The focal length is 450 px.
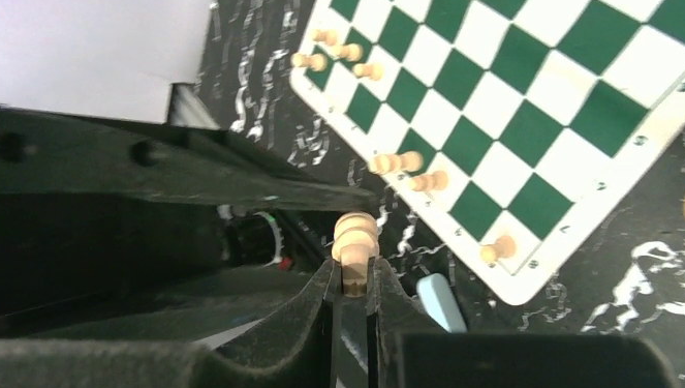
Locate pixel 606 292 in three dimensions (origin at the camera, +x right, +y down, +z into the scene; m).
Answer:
(0.177, 0.065, 0.282)

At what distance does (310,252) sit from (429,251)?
17.0cm

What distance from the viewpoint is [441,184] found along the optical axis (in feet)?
1.196

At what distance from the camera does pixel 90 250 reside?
0.159 meters

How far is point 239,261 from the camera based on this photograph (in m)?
0.498

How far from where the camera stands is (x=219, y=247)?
0.211m

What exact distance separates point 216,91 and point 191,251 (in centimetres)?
47.2

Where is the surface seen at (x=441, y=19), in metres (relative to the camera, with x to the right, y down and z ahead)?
(0.078, -0.137, 0.352)

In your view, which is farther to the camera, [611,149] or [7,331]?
[611,149]

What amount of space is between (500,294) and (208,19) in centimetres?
51.6

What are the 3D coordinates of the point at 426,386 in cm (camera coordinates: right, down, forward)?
(0.6, 1.4, 3.1)

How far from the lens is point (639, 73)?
255 mm

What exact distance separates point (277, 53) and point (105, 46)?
259mm

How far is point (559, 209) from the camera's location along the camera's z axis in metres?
0.300

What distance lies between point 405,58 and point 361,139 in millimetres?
88

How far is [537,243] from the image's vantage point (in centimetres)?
31.3

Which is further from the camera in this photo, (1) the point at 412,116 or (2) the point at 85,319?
(1) the point at 412,116

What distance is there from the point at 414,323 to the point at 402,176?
0.319m

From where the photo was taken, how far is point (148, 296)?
6.43 inches

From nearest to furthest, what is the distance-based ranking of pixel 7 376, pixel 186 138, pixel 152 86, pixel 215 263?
1. pixel 7 376
2. pixel 186 138
3. pixel 215 263
4. pixel 152 86

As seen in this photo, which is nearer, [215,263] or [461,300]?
[215,263]

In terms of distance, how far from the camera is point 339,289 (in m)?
0.117

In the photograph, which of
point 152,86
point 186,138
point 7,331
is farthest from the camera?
point 152,86
